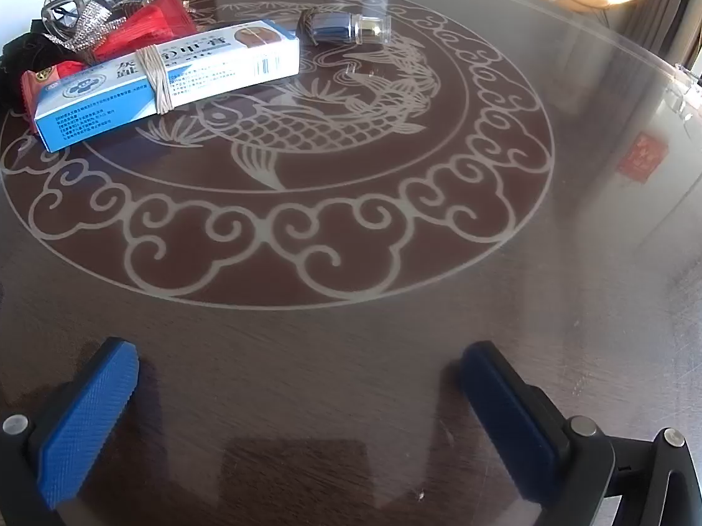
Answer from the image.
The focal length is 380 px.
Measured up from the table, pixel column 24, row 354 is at 0.000 meters.
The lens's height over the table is 0.117 meters.
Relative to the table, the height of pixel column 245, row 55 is 0.022 meters.
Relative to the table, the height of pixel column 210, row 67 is 0.021 meters.
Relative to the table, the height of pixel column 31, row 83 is 0.024 meters.
